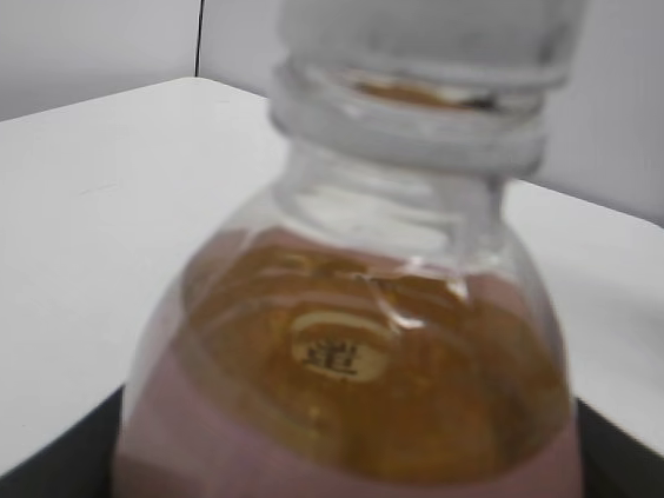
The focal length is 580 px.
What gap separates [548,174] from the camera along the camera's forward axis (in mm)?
619

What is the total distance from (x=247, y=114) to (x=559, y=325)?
1.339 ft

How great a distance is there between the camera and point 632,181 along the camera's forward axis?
58.2cm

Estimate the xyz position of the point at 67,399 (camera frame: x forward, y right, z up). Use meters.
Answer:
(0.255, -0.114, -0.065)

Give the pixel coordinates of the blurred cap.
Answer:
(430, 7)

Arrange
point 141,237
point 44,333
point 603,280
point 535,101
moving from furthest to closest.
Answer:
1. point 535,101
2. point 603,280
3. point 141,237
4. point 44,333

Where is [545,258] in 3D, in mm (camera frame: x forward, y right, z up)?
(476, 173, -7)

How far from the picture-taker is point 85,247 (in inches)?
14.13

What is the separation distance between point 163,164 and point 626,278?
393mm

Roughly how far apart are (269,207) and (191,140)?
0.150 meters

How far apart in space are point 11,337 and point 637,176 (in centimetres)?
55.6

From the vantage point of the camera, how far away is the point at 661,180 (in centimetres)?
56.9

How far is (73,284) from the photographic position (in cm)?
32.5

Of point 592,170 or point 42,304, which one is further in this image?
point 592,170

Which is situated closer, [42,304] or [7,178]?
[42,304]

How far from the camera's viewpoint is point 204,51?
738mm

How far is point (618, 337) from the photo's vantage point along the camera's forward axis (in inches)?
15.59

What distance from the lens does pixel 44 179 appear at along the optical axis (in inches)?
16.57
